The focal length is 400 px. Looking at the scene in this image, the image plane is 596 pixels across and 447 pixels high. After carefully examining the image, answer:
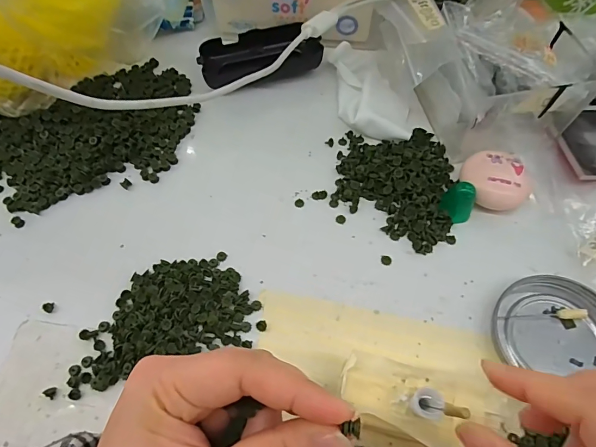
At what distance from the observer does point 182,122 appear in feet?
1.131

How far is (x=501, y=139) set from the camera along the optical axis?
33.2 centimetres

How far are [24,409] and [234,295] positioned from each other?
0.144m

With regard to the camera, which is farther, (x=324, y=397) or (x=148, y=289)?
(x=148, y=289)

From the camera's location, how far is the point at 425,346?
0.256 m

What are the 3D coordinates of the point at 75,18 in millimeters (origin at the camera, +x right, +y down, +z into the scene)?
(-158, -145, 273)

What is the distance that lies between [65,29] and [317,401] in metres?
0.304

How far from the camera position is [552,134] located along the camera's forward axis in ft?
1.064

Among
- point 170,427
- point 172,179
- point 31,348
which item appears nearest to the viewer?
point 170,427

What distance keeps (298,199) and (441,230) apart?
0.353ft

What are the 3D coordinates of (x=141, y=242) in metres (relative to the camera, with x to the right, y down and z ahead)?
(-0.117, 0.014, 0.289)

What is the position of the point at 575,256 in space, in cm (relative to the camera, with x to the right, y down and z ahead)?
(18.6, 2.2, 27.7)

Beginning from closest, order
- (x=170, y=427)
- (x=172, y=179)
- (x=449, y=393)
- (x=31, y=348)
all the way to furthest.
(x=170, y=427), (x=449, y=393), (x=31, y=348), (x=172, y=179)

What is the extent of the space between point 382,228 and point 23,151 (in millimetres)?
304

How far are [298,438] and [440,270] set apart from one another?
0.564 feet

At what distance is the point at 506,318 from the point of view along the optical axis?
26.4 centimetres

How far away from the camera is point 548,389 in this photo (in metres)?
0.158

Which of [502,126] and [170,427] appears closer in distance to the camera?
[170,427]

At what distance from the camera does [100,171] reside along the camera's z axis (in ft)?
1.037

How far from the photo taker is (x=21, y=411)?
0.771 feet

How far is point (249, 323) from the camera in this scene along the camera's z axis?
0.857 feet

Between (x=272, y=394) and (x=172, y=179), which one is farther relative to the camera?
(x=172, y=179)

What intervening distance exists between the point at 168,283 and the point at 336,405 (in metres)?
0.158
